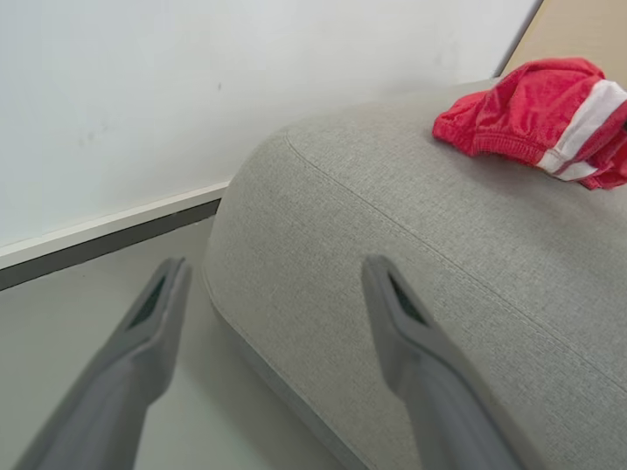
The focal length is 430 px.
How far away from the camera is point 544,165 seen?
37.2 centimetres

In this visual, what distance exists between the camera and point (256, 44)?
63.0 cm

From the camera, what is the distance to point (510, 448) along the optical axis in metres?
0.06

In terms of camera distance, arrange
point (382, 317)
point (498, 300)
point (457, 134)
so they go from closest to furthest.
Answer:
point (382, 317), point (498, 300), point (457, 134)

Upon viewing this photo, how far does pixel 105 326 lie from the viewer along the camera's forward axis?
1.806 ft

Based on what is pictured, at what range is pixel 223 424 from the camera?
50.7 centimetres

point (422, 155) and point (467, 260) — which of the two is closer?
point (467, 260)

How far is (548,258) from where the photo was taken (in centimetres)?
35.3

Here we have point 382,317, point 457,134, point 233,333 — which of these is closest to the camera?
point 382,317

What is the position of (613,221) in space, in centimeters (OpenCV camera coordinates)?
(27.0, -1.2, 41.1)

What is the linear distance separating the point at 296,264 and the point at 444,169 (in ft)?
0.53

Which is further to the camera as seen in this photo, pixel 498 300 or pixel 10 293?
pixel 10 293

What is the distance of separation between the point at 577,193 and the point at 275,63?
0.47 metres

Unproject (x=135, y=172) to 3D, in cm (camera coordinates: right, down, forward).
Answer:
(-25.9, -9.2, 59.9)

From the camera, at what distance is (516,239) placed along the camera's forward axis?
36.1cm

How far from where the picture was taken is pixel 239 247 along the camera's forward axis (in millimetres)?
446

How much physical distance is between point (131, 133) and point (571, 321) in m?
0.53

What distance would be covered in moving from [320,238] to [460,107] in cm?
19.4

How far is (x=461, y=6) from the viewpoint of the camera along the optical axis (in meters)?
1.04

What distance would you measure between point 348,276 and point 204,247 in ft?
1.38

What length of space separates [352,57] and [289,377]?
63.4 cm

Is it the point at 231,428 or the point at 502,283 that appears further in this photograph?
the point at 231,428

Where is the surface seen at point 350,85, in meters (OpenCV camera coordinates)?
(0.073, -0.309, 0.891)
